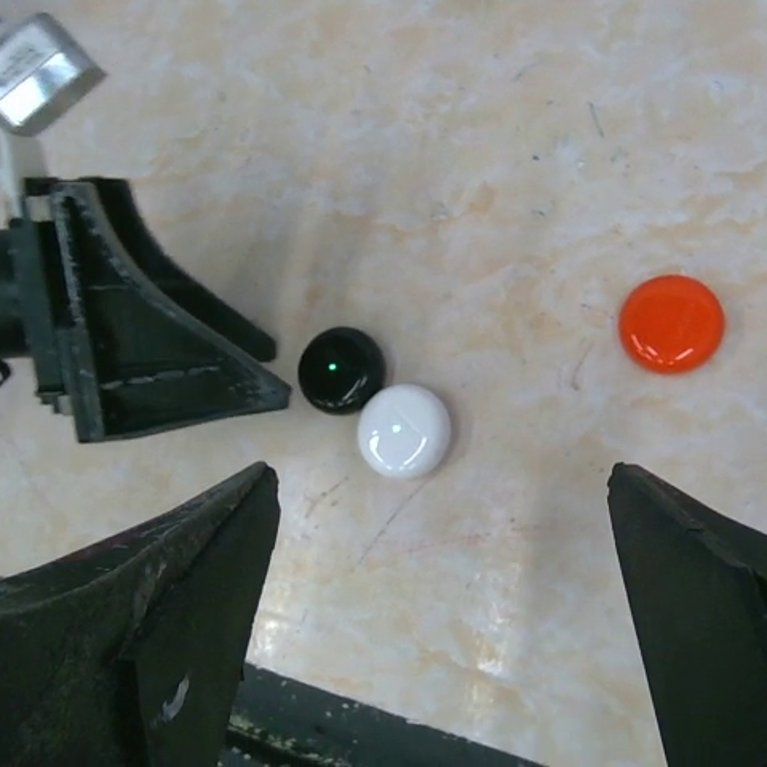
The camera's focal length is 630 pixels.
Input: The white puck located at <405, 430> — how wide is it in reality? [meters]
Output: ~0.049 meters
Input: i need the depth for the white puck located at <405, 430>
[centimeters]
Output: ~31.6 centimeters
